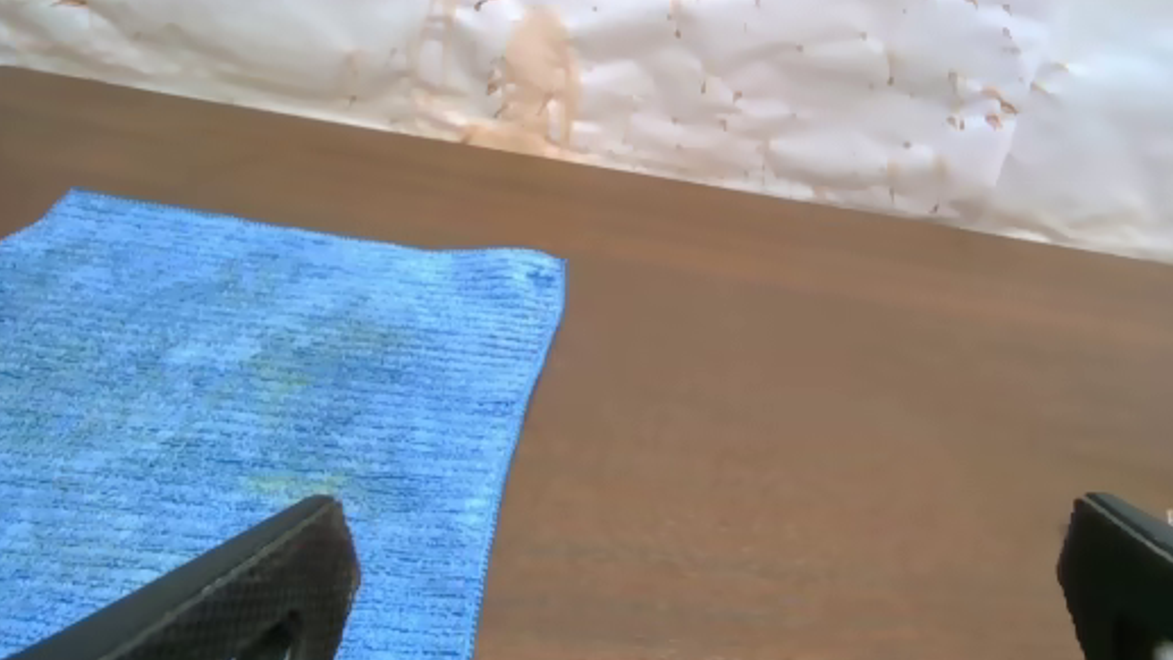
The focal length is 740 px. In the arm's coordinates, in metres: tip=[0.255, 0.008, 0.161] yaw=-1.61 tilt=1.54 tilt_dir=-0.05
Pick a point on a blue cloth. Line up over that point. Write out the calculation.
Blue cloth: at (239, 366)
Spot straight below the gripper: below the image
Offset right in the image ≈ -0.196 m
Offset up in the image ≈ 0.196 m
Image right, in the arm's axes = (cos(yaw), sin(yaw)) = (cos(-1.61), sin(-1.61)) = (-0.039, -0.999)
Image up, in the arm's axes = (-sin(yaw), cos(yaw)) = (0.999, -0.039)
Move = offset right * image right + offset up * image up = -0.196 * (-0.039, -0.999) + 0.196 * (0.999, -0.039) = (0.203, 0.188) m
Goal = tip + move = (0.255, 0.008) + (0.203, 0.188) = (0.458, 0.196) m
Length of the move = sqrt(0.203^2 + 0.188^2) = 0.277 m
Lined up already (within 0.02 m)? 0.277 >= 0.02, so no
